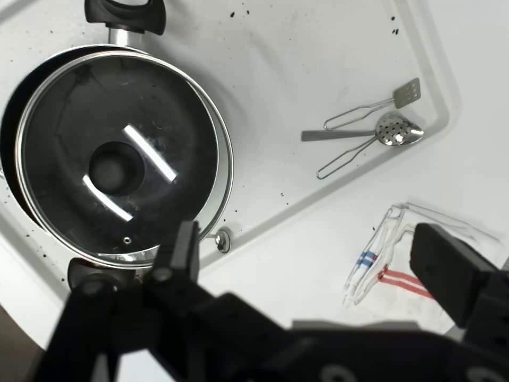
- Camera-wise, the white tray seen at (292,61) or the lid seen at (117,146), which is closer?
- The lid is the nearer one.
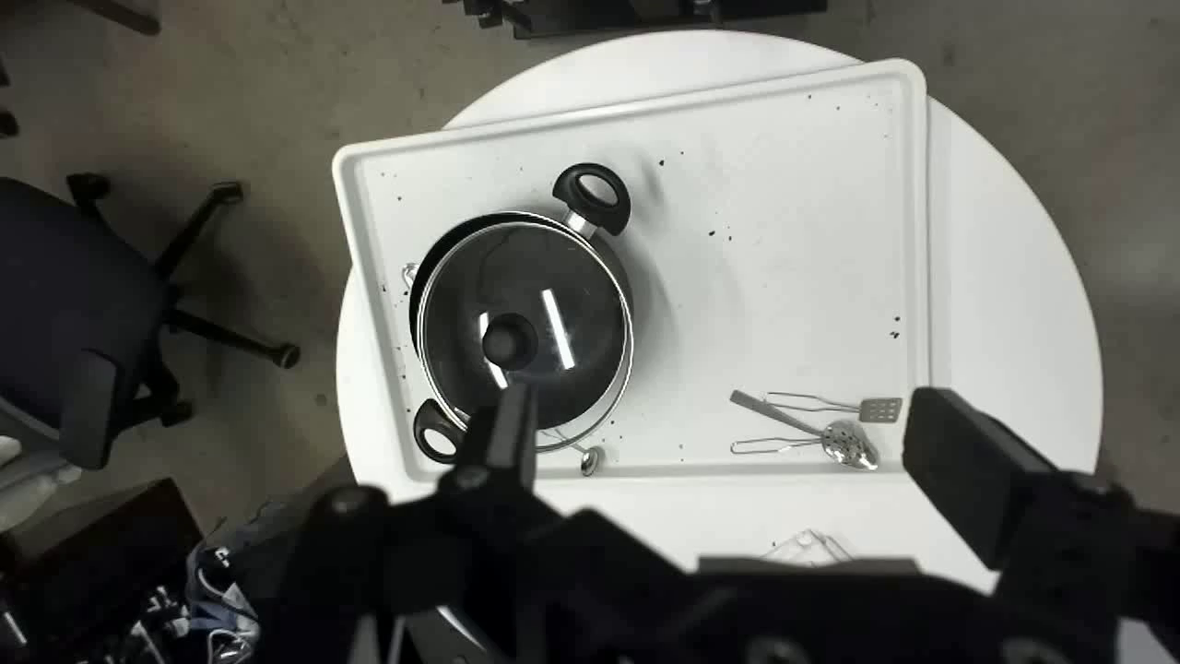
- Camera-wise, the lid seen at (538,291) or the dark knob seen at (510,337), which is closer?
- The dark knob is the nearer one.
